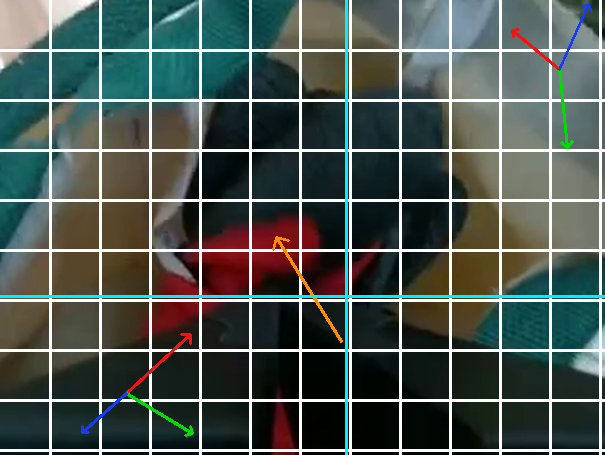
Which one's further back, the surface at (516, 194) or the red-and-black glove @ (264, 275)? surface at (516, 194)
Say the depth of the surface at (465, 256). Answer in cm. 12
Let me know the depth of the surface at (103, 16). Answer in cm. 11
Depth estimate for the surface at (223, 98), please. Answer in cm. 10
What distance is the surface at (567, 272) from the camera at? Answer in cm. 12
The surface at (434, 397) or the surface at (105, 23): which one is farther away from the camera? surface at (105, 23)
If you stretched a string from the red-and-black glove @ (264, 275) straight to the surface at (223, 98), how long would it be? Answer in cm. 3
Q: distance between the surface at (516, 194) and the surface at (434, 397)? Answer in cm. 8
